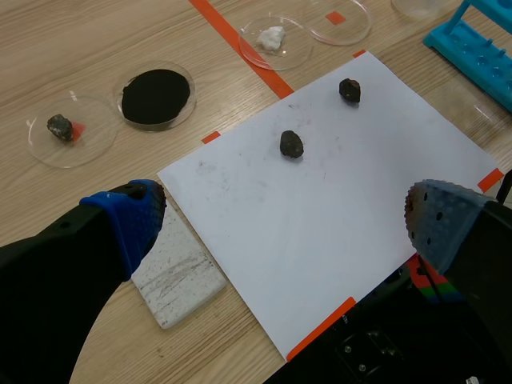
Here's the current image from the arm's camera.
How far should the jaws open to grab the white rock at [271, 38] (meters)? 0.029
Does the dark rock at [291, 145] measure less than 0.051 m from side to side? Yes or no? yes
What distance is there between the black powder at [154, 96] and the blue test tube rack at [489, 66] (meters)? 0.396
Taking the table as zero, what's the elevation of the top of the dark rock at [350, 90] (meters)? 0.019
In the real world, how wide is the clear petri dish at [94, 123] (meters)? 0.092
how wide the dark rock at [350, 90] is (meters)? 0.023
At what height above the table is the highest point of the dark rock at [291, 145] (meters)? 0.015
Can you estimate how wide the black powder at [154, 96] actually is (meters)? 0.074
